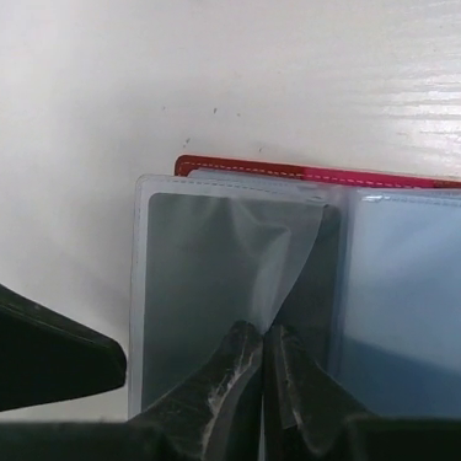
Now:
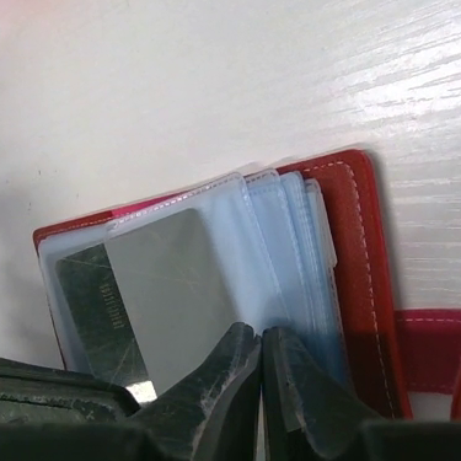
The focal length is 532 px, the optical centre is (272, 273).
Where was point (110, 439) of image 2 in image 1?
on the gripper
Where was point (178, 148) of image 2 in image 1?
[429, 136]
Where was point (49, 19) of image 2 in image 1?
out of view
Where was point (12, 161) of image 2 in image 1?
[184, 85]
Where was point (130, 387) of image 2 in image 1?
hidden
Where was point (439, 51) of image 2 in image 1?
out of view
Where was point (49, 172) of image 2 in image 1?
[231, 111]
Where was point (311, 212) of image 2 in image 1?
out of view
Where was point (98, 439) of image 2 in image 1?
on the gripper
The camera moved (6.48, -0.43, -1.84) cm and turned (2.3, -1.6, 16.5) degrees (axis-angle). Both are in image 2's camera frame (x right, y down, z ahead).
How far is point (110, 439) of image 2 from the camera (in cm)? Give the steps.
In image 1: it moves with the camera, so can't triangulate
Depth by eye ≈ 3.5 cm
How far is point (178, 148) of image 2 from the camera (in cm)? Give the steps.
In image 1: (429, 136)
Lens distortion: small
Corrected for the turn = (429, 136) rotated by (-2.3, 1.6, -16.5) degrees = (401, 117)
Disparity in x = 401 − 178 = 223 px
Pixels from centre = 401 − 272 = 129 px
Depth = (focal length × move right − pixels from centre × move ahead) / disparity = (532 × 6.48 − 129 × (-1.84)) / 223 = (3447.36 − (-237.36)) / 223 = 3684.72 / 223 = 16.5 cm
